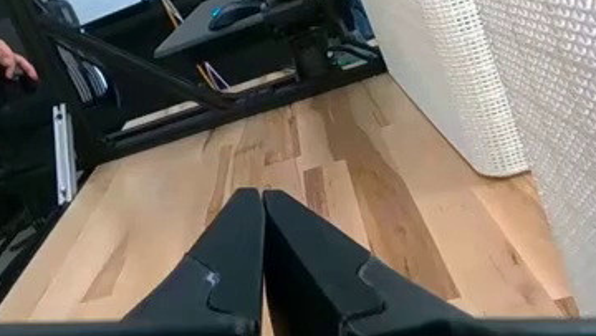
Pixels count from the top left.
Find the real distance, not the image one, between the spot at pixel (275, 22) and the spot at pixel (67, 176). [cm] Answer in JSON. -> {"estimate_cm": 35.8}
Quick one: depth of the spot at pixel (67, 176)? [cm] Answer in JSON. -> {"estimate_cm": 71.3}
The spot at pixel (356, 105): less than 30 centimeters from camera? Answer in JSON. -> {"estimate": false}
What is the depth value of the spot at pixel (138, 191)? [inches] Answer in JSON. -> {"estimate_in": 25.6}
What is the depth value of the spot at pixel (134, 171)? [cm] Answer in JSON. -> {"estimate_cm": 71.2}
